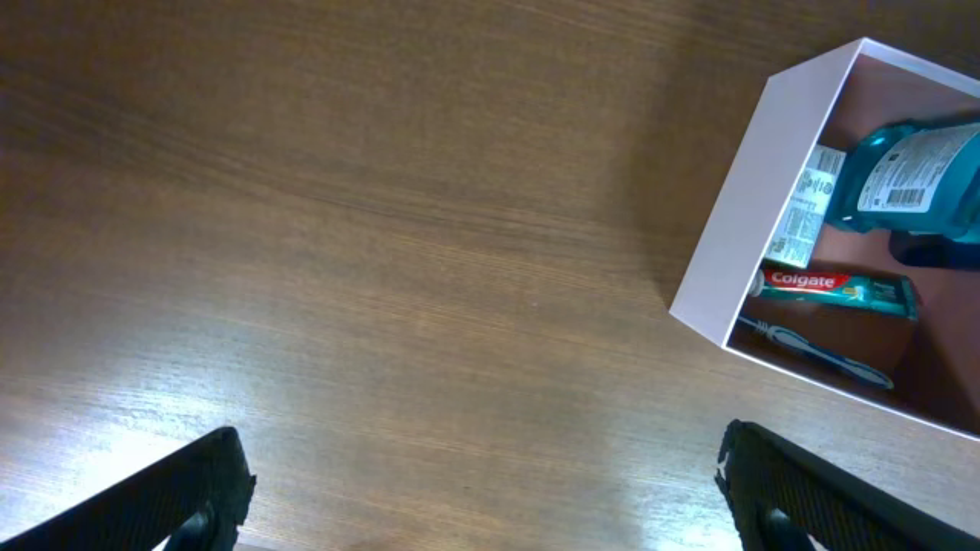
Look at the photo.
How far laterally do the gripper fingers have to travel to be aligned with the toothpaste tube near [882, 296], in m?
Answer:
right by 0.297 m
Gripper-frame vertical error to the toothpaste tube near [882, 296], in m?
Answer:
down by 0.105 m
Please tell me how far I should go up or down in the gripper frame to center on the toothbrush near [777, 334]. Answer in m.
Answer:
down by 0.140 m
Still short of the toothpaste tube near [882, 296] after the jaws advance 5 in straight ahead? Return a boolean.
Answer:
true
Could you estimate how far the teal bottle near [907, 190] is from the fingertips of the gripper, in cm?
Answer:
33.3 cm
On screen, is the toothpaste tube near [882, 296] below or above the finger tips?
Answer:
above
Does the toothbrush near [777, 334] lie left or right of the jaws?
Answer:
right
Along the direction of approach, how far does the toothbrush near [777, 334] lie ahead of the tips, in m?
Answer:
0.259 m
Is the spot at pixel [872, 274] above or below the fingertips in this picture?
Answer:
above
